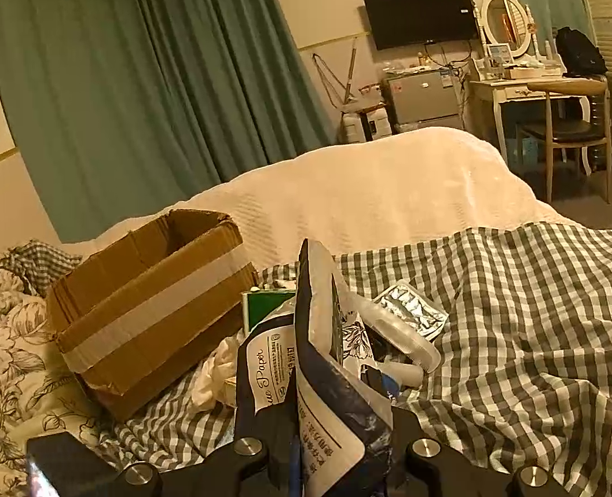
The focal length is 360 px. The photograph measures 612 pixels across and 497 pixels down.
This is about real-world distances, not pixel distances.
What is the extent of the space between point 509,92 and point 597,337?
6.877 feet

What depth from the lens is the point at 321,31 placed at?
2176mm

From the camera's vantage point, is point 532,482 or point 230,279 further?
point 230,279

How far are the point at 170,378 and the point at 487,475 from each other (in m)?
0.43

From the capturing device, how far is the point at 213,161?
2712 mm

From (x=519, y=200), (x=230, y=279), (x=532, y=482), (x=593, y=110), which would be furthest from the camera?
(x=593, y=110)

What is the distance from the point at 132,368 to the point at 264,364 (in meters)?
0.33

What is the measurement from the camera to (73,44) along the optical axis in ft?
4.50

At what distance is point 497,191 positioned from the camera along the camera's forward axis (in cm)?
57.5

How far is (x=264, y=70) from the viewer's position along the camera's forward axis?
234.7 centimetres

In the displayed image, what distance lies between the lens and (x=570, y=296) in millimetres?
284

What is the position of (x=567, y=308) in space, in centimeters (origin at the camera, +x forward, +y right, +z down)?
(27.2, 24.9, 5.2)

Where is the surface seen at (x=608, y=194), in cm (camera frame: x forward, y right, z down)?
(155.0, 178.5, -38.9)

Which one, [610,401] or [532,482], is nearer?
[532,482]

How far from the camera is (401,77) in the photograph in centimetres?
193.3

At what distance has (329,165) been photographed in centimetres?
77.2

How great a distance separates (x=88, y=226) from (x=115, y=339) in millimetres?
1329

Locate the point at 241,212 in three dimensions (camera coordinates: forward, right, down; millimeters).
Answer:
(733, -133, -77)

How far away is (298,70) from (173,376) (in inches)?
92.80

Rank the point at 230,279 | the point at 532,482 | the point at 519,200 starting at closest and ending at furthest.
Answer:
the point at 532,482 → the point at 230,279 → the point at 519,200

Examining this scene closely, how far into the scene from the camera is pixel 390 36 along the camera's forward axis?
6.870ft

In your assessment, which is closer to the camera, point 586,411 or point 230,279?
point 586,411

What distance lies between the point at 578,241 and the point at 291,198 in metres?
0.51
